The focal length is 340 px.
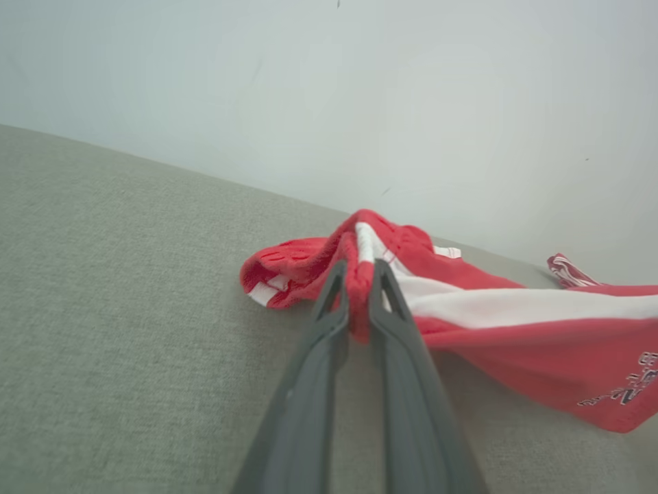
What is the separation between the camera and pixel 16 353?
0.563 ft

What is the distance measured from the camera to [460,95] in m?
0.576

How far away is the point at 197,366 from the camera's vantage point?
0.197 m

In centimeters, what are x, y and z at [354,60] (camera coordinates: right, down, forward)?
(4.0, -29.6, 53.6)

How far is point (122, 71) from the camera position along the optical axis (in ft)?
1.688

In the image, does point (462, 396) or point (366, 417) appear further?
point (462, 396)

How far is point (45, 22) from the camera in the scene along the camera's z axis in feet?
1.562

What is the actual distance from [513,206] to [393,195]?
0.274 metres

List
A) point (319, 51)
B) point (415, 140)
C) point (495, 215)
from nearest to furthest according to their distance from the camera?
point (319, 51)
point (415, 140)
point (495, 215)

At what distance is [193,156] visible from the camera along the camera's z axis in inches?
23.01

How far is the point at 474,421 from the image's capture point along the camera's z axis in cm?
22.8

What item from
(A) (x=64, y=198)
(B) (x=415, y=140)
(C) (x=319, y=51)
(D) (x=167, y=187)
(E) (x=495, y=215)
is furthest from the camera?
(E) (x=495, y=215)

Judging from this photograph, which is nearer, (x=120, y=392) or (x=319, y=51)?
(x=120, y=392)

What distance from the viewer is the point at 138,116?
1.791ft

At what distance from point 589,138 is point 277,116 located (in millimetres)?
615

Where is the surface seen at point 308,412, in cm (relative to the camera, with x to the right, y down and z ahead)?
(-0.4, 3.1, 6.2)

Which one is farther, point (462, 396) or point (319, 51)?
point (319, 51)

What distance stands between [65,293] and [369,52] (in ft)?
1.701

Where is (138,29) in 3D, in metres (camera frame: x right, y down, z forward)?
(-0.271, -0.309, 0.493)

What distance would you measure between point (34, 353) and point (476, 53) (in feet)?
2.177

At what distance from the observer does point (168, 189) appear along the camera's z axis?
35.7cm

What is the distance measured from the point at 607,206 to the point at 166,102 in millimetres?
930

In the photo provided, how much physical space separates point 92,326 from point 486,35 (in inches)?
25.62
